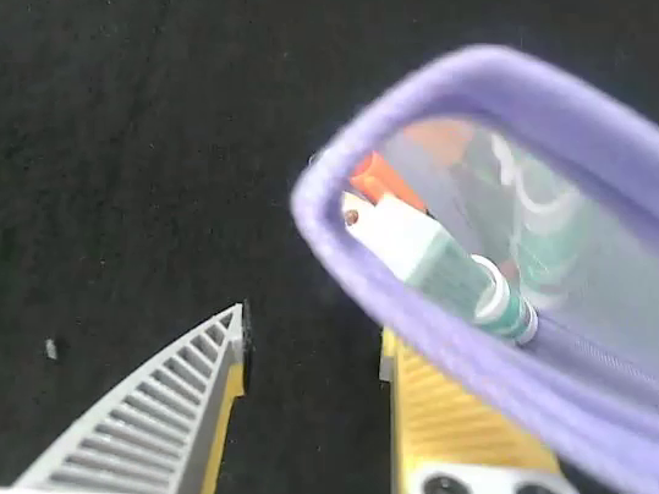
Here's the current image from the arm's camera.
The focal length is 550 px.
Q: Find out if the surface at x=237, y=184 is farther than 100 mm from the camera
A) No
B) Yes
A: B)
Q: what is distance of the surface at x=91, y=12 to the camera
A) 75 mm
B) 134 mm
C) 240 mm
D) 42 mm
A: C)
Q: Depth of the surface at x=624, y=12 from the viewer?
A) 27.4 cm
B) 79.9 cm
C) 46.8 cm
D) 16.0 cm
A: A)
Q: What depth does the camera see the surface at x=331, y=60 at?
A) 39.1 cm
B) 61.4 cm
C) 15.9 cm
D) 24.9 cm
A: D)
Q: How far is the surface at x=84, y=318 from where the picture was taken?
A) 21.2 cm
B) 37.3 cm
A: A)
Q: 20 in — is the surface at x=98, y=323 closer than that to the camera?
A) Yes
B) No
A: A)
